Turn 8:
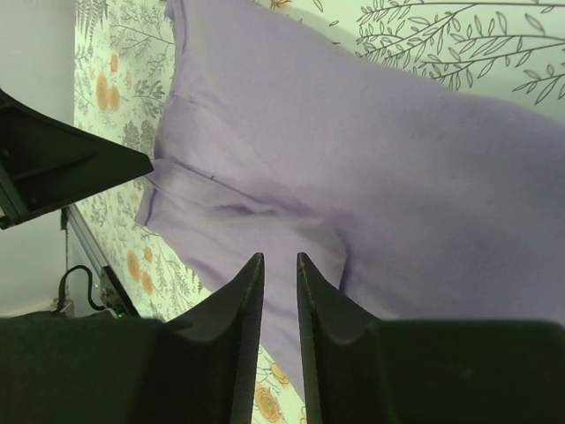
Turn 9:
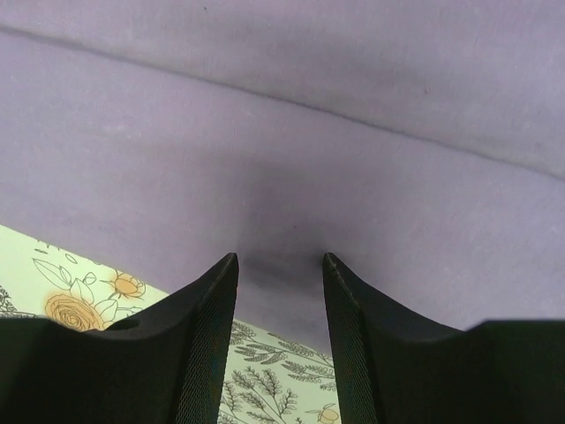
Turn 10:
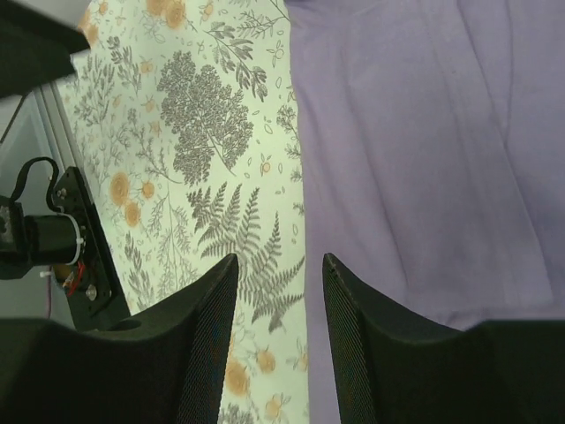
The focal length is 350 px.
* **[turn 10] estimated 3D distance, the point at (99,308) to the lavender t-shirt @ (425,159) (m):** 0.405
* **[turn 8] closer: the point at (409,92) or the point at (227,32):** point at (409,92)
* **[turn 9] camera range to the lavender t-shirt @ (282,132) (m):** 0.132
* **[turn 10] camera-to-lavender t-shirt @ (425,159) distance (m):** 0.221
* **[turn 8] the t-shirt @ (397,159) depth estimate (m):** 0.153
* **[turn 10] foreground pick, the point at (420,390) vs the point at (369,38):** point at (420,390)
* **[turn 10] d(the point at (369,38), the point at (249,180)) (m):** 0.143
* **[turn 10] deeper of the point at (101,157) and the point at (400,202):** point at (101,157)
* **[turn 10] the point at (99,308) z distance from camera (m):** 0.424
